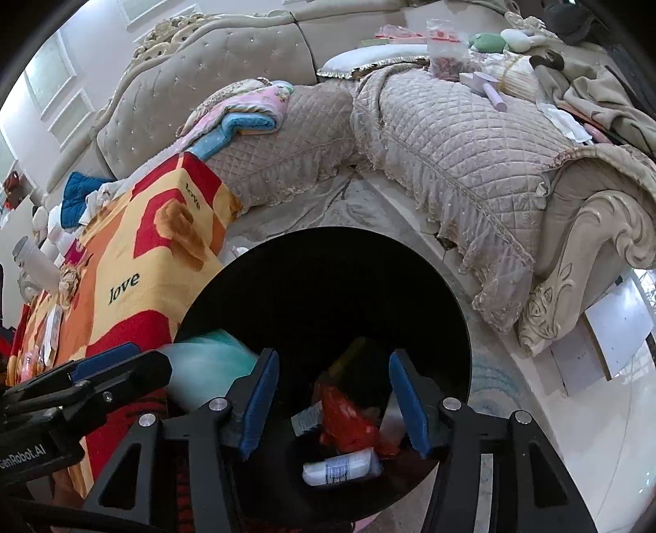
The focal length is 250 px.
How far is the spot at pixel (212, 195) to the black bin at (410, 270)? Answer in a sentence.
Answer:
It's about 488 mm.
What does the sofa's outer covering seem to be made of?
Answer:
The sofa seems to be covered in padded fabric or leather, with carved trim that looks like painted wood.
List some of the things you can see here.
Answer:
Sofa, quilted covers, patterned blanket, clothes, bin, wrappers, gripper jaws
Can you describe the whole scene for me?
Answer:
A gripper with blue-lined jaws is held over an open round container with some rubbish in it. Behind it is an ornate, tufted sofa with quilted covers, piled with clothes, blankets and other items. The room has a pale, shiny floor and white panelled walls.
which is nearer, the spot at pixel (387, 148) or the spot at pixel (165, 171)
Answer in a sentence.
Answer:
I'd say the spot at pixel (165, 171).
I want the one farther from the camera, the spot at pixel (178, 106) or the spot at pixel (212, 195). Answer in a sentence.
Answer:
The spot at pixel (178, 106) is further away.
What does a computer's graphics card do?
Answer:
A graphics card processes images and video so they can be shown on a screen.
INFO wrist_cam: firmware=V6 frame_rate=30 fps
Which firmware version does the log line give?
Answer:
The log line gives firmware version V6.
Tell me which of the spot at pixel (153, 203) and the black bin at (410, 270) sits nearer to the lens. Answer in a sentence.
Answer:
That would be the black bin at (410, 270).
